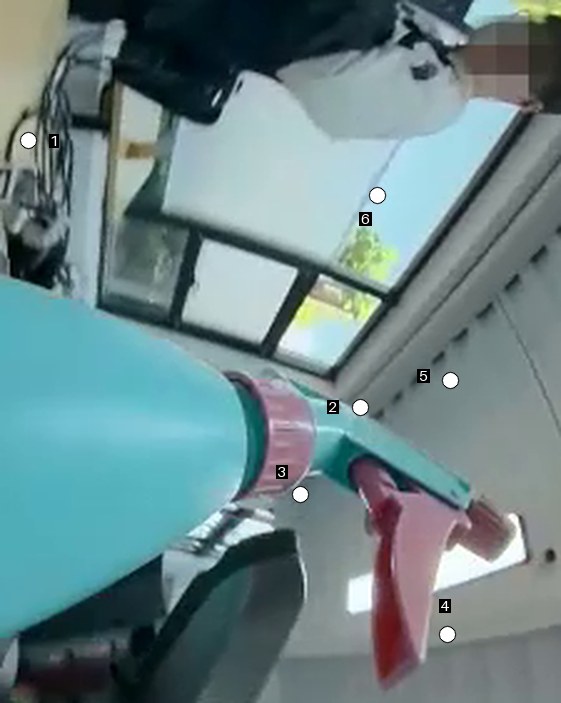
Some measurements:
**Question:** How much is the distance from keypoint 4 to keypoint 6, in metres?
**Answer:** Just about 2.52 metres.

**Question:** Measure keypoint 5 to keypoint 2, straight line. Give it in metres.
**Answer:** I'd say 0.86 metres.

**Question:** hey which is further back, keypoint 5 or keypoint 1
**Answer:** Keypoint 5 is farther.

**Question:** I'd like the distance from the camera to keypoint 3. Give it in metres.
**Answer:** That's 3.89 metres.

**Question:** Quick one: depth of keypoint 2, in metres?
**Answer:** Maybe 3.19 metres.

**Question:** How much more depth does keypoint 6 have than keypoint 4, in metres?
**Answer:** Approximately 1.08 metres.

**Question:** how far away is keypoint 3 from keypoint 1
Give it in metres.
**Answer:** Just about 3.89 metres.

